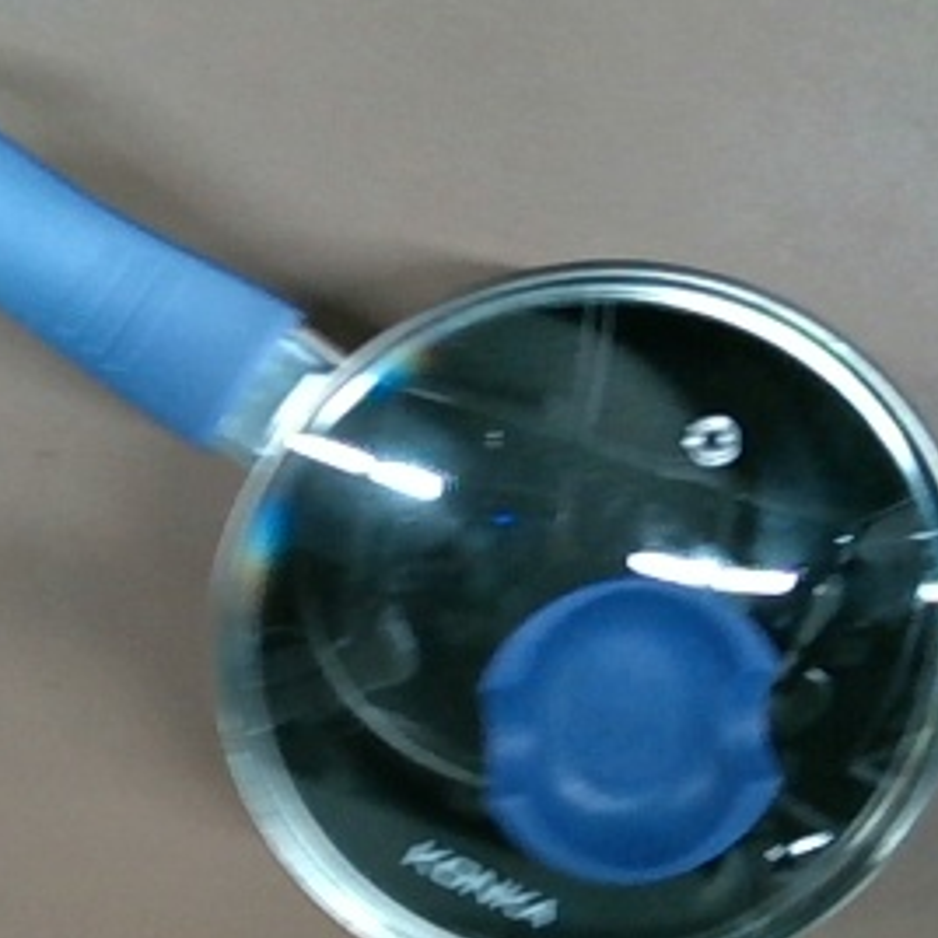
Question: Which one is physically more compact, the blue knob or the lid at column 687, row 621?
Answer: blue knob

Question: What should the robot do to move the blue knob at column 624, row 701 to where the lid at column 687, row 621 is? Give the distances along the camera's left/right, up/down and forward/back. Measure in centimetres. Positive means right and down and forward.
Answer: (1.2, -1.5, -0.2)

